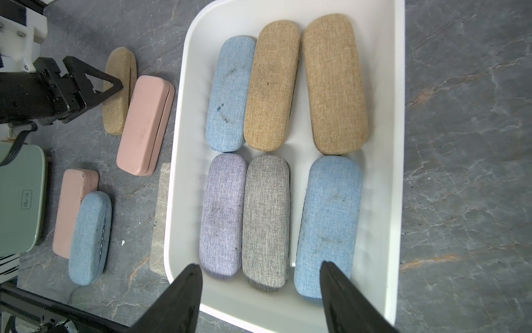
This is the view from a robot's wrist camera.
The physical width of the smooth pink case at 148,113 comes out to 0.07 meters.
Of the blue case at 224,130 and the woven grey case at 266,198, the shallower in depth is the woven grey case.
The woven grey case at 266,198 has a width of 0.06 meters.
